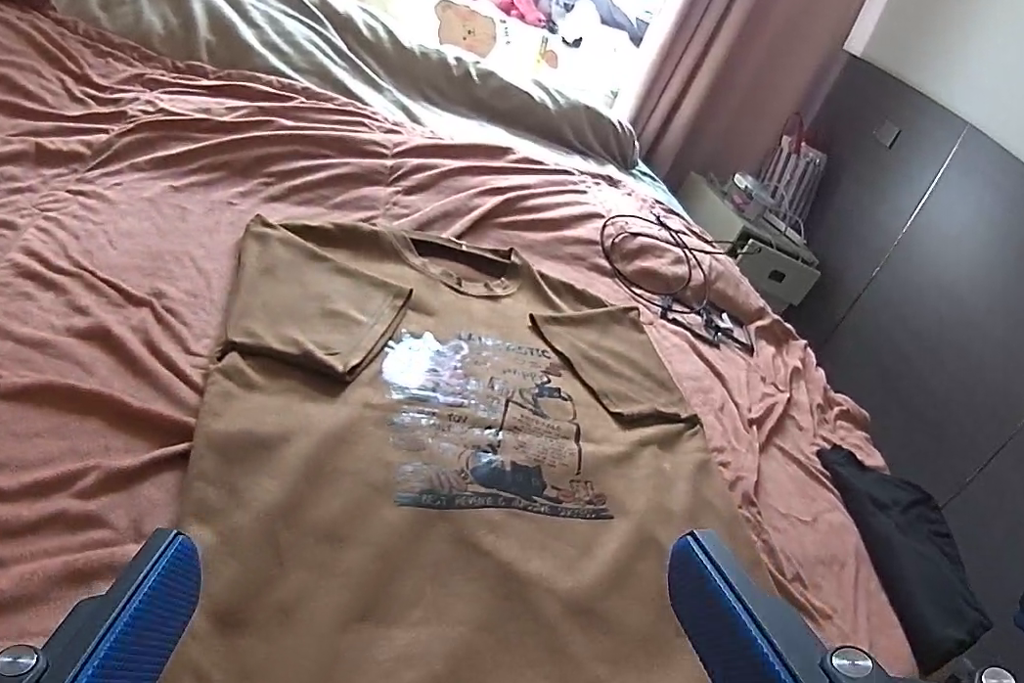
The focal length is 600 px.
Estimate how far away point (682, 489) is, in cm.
54.3
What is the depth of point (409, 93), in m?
1.153
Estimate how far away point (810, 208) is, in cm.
177.8
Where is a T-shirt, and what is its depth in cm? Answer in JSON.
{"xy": [449, 471], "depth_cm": 47.1}
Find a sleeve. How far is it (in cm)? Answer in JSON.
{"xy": [307, 307], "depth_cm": 57.5}
